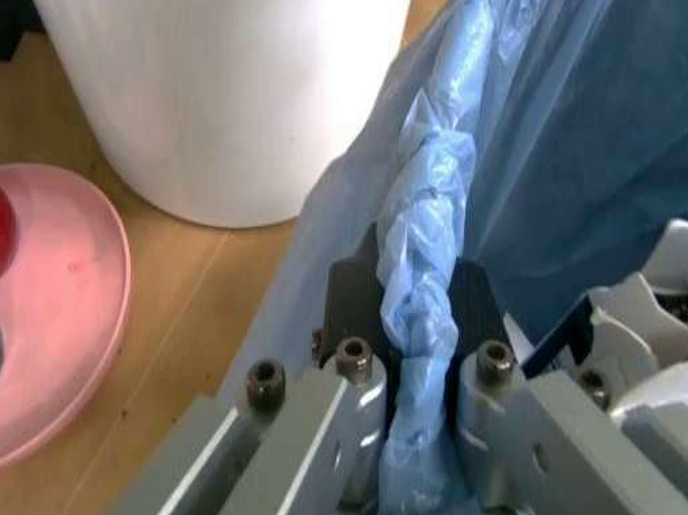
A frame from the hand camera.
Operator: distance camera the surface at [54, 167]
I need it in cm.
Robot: around 42.2 centimeters
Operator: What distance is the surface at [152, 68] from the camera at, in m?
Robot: around 0.329 meters
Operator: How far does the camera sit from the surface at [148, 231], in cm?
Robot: around 44.7 centimeters
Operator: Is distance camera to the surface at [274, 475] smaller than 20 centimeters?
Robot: yes
